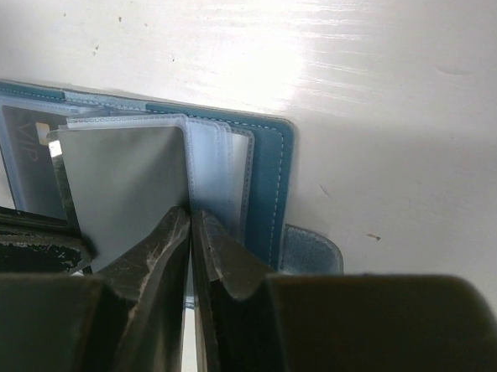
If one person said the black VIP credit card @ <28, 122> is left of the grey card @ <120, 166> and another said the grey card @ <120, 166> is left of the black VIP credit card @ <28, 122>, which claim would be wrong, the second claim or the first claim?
The second claim
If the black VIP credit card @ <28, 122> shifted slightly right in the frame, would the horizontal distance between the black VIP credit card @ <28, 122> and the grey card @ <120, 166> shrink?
Yes
